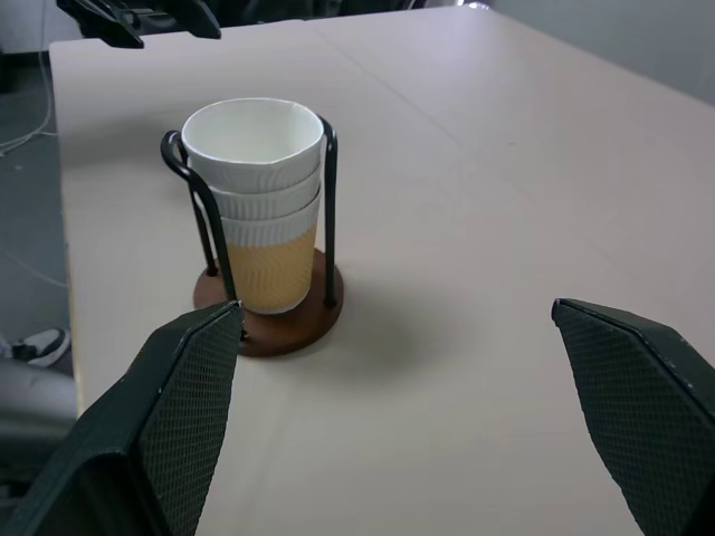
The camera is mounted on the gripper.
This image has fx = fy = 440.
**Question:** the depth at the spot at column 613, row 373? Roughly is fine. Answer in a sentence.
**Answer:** The camera sees the spot at column 613, row 373 at a depth of 80mm.

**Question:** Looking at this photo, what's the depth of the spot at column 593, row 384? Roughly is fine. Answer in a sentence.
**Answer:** The distance between the lens and the spot at column 593, row 384 is 88mm.

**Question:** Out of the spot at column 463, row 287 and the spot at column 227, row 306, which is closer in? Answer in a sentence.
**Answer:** The nearer to the camera, of the spot at column 463, row 287 and the spot at column 227, row 306, is the spot at column 227, row 306.

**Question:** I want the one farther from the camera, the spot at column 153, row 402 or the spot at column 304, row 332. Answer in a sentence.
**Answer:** In this photo, of the spot at column 153, row 402 and the spot at column 304, row 332, the more distant one is the spot at column 304, row 332.

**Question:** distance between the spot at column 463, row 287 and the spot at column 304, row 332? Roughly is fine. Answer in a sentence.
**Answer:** In the real scene, the spot at column 463, row 287 and the spot at column 304, row 332 are separated by 123mm, point to point.

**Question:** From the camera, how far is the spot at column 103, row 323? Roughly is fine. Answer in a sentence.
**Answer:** The image puts the spot at column 103, row 323 at a depth of 288mm.

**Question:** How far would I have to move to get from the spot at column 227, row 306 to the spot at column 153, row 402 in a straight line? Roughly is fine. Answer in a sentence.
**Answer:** The spot at column 227, row 306 and the spot at column 153, row 402 sit about 36mm from each other.

